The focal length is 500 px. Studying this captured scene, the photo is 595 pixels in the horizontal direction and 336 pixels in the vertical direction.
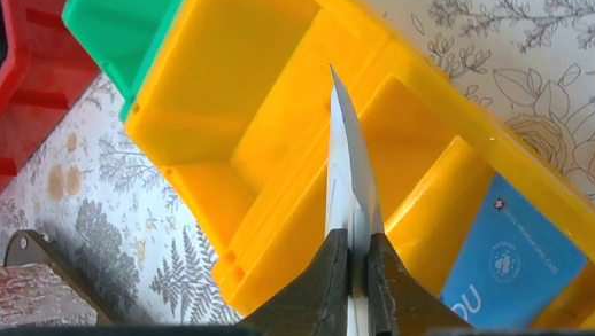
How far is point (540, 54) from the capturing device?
213 mm

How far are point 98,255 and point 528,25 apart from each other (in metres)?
0.423

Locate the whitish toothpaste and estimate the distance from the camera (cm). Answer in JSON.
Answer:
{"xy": [350, 171], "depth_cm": 13.7}

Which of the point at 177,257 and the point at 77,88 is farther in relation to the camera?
the point at 77,88

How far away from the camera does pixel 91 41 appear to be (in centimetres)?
38.0

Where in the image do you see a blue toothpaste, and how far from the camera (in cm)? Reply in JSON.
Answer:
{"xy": [509, 257], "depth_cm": 15.7}

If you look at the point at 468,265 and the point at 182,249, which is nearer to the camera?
the point at 468,265

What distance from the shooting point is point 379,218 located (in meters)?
0.143

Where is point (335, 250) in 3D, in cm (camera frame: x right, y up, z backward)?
(1.0, -2.1, -12.3)

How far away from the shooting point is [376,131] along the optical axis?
0.194m

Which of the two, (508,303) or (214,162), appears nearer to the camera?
(508,303)

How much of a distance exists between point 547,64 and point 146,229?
0.338m

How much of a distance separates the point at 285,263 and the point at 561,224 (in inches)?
4.80

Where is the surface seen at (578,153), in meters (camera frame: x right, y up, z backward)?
(0.120, 0.007, -0.200)

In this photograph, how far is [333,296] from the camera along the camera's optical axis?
0.094 metres

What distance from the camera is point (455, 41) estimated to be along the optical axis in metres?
0.243

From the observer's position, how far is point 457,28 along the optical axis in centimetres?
24.2

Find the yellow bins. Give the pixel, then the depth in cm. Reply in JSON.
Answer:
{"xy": [249, 73], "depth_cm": 30.6}

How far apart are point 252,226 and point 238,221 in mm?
81

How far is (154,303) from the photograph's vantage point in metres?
0.420
